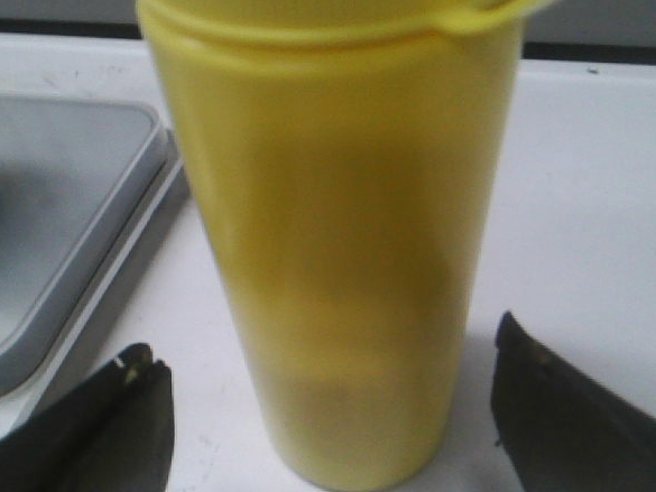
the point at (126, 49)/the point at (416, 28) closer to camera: The point at (416, 28).
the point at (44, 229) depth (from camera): 8.1 inches.
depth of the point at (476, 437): 7.2 inches.
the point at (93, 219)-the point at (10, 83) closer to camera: The point at (93, 219).
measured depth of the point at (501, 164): 10.8 inches.
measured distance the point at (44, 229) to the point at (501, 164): 8.2 inches.
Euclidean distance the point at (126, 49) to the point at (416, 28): 13.9 inches.
